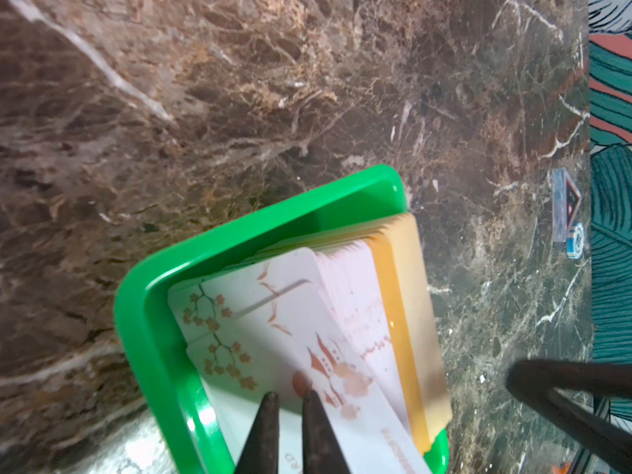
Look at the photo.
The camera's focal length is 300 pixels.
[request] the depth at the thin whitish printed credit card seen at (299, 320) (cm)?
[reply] about 8.7 centimetres
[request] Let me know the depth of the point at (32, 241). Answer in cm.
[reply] about 7.5 centimetres
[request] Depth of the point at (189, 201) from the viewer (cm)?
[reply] about 10.2 centimetres
